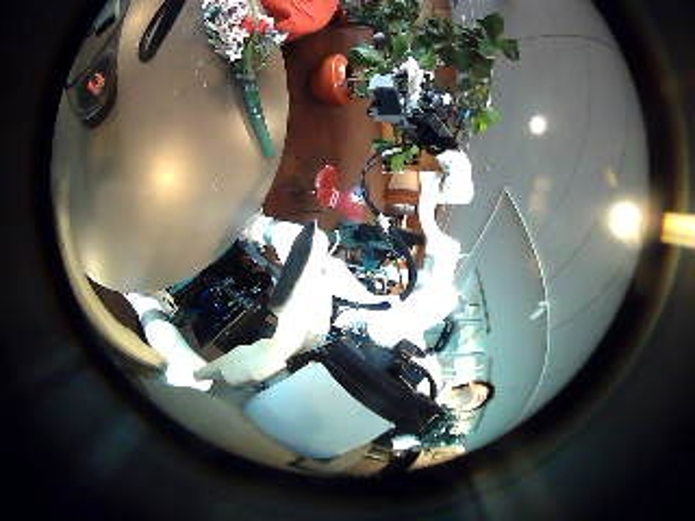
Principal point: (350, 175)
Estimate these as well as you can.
Q1. How much more distant from the viewpoint is the spot at (331, 29) than the spot at (268, 229) in centimetres?
A1. approximately 167.5 centimetres

Q2. Which one's further back, the spot at (279, 202) or the spot at (216, 107)?
A2. the spot at (279, 202)

Q3. i need the depth for the spot at (355, 235)
In centimetres, please.
A3. approximately 277.7 centimetres

Q4. What's the spatial distance between the spot at (216, 107) and the spot at (374, 53) in centimetres?
A4. approximately 92.2 centimetres

